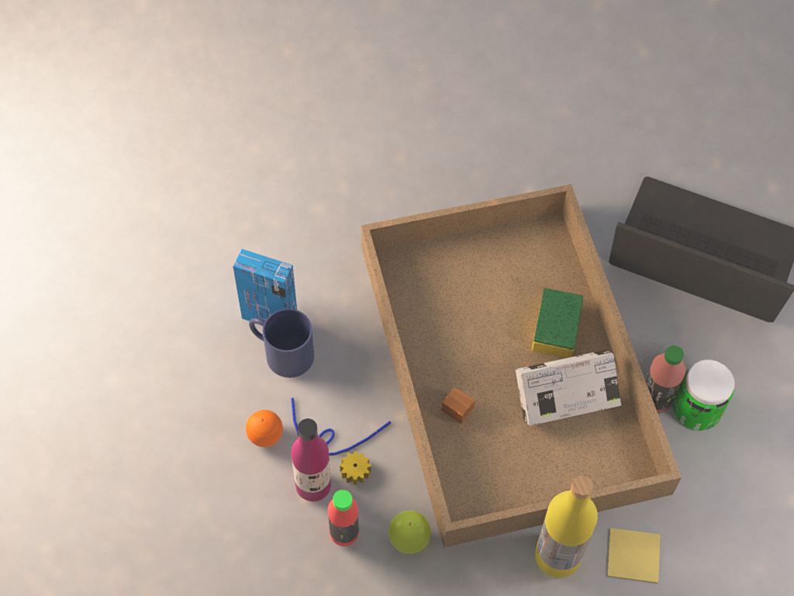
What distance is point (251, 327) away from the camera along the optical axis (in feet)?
7.702

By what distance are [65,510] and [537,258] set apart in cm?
95.4

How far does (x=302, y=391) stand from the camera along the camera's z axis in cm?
234.7

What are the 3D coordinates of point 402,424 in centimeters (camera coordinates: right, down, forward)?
(1.0, 21.9, 231.7)

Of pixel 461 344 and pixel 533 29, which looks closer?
pixel 461 344

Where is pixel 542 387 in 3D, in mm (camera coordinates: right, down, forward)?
(247, 152, 2278)

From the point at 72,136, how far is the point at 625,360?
45.26 inches

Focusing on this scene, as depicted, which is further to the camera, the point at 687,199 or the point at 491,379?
the point at 687,199

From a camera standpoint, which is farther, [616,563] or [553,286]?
[553,286]

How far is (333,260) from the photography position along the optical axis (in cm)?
248.3

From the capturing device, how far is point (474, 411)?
232.9 centimetres

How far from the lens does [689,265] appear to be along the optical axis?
2.327 metres

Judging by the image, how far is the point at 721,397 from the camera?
222.6cm

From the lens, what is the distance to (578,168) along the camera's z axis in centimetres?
259.7

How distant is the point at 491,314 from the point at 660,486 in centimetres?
44.2

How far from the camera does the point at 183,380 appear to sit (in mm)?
2354

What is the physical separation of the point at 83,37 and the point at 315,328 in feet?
2.746
